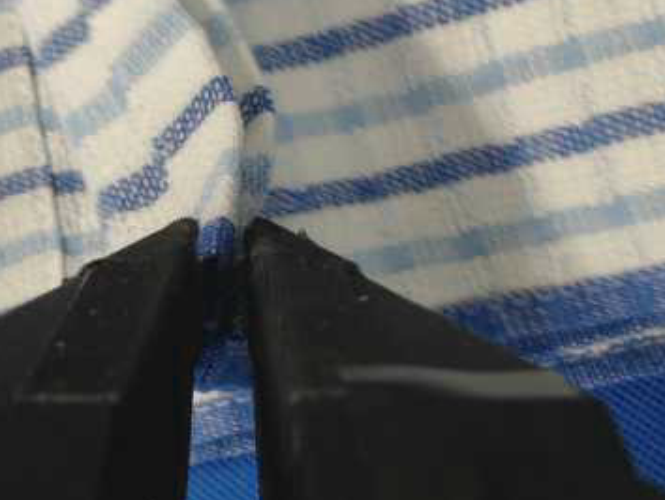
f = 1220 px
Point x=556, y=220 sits 21.5 cm from the camera.
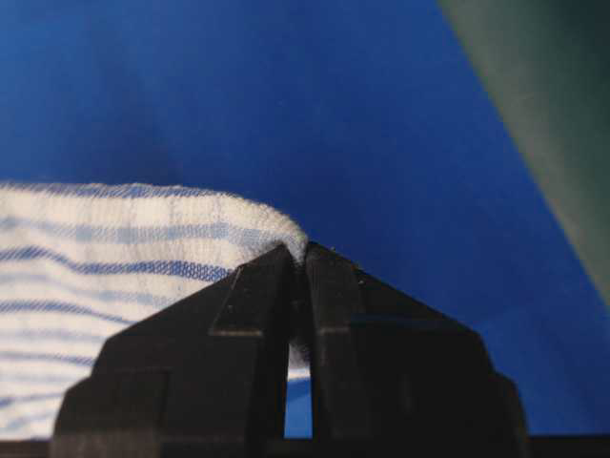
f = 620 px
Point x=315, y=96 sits 35.5 cm from the camera.
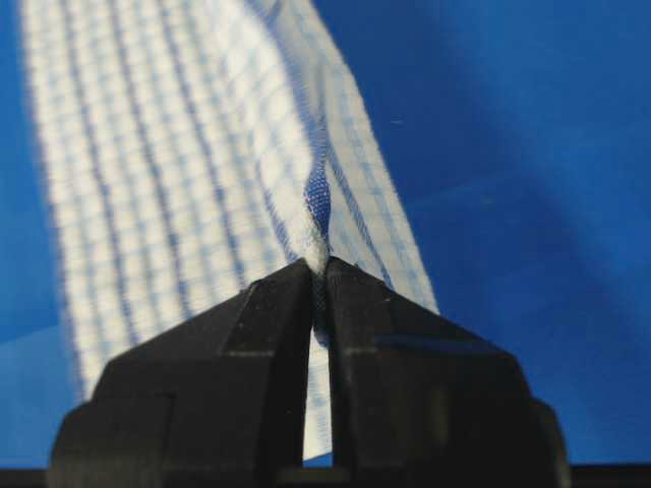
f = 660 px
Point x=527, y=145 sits 27.2 cm from the camera.
